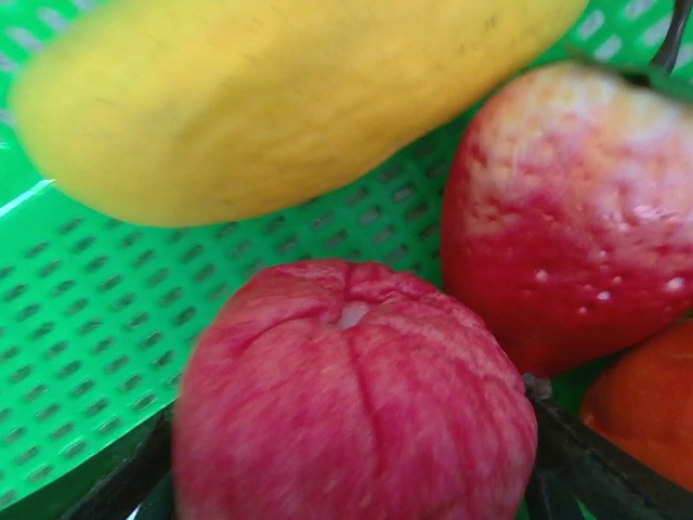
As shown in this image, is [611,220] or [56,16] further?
[56,16]

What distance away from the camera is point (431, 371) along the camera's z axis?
0.225ft

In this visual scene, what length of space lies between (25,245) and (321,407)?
0.343ft

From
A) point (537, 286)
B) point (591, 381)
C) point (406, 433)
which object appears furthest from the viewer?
point (591, 381)

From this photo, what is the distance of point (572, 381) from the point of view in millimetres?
117

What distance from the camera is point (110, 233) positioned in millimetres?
118

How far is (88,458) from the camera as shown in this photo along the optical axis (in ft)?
0.38

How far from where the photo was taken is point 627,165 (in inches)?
2.80

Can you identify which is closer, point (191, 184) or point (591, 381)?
point (191, 184)

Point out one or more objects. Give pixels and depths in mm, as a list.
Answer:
- pink-red fruit (563, 216): 76 mm
- orange fruit (644, 412): 85 mm
- red apple (352, 401): 63 mm
- yellow mango (282, 98): 71 mm

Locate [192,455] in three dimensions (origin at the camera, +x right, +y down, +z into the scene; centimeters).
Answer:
(-2.4, 3.0, 6.5)

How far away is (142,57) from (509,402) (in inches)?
3.29

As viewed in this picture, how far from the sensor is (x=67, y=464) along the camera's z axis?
118mm

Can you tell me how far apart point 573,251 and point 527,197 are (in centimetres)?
1.3

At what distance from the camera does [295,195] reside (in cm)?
9.0

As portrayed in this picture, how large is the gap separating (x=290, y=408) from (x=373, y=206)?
0.226 ft

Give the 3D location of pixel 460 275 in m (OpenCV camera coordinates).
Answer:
(0.025, 0.003, 0.096)

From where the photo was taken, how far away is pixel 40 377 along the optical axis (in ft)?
0.39
